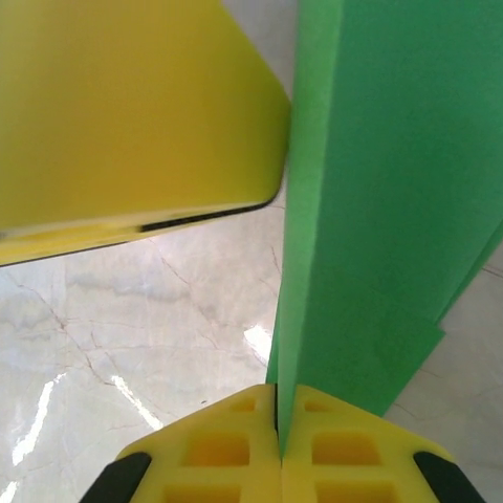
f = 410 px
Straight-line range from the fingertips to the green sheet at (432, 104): 7.5cm.
